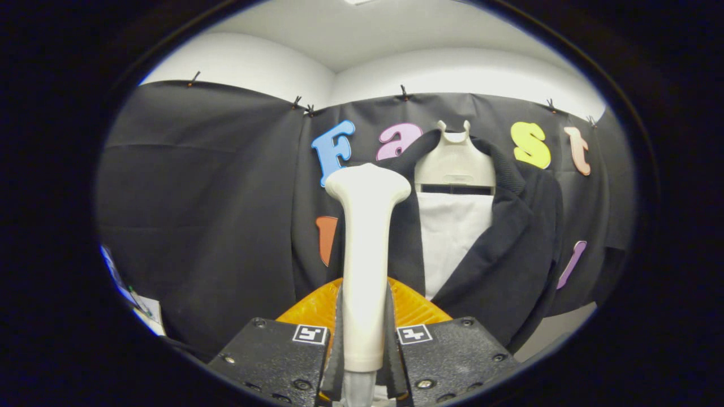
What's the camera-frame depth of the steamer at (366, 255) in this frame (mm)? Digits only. 120
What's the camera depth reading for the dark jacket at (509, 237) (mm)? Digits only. 185
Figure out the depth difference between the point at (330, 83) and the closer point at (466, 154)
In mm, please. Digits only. 1391
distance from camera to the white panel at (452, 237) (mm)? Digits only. 242
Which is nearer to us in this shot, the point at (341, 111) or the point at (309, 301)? point at (309, 301)
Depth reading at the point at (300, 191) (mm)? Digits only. 924
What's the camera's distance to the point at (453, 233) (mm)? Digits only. 243
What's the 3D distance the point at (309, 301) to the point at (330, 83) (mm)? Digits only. 2373
